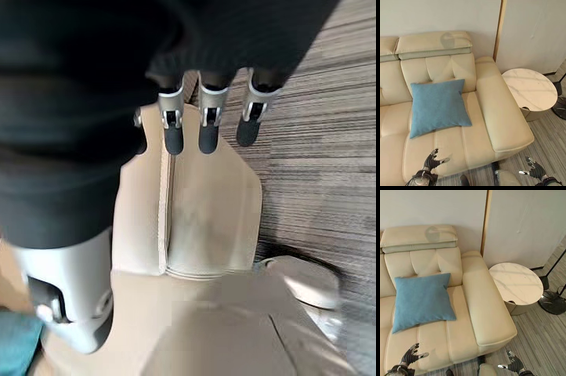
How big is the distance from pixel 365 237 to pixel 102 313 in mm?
629

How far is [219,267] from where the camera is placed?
0.378 m

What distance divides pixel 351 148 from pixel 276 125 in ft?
0.587

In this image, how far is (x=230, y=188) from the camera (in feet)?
1.330

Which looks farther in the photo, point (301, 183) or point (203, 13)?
point (301, 183)

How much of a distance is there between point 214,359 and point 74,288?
151 millimetres

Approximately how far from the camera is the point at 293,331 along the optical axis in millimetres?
196

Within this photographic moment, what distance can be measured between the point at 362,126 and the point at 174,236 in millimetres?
550

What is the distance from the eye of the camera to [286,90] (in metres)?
0.711

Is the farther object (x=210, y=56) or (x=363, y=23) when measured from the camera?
(x=363, y=23)

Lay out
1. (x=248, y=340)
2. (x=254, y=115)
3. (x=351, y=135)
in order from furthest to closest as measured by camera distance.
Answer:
(x=351, y=135), (x=248, y=340), (x=254, y=115)

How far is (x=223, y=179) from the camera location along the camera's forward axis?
38.3cm

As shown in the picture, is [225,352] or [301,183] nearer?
[225,352]

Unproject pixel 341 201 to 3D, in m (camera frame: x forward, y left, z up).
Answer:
(0.596, -0.340, -0.030)

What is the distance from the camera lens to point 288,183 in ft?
2.144

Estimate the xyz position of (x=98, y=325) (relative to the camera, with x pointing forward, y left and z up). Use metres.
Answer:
(0.078, 0.030, -0.046)

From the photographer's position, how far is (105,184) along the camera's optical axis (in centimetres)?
6.1

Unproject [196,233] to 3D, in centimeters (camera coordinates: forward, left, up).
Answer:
(32.8, -1.1, -6.0)

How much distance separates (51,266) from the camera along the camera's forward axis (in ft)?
0.205

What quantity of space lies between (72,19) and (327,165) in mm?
679

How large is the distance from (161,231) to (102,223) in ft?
0.713

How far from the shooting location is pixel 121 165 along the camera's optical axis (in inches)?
2.43

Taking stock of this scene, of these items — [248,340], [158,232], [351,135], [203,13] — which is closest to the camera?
[203,13]
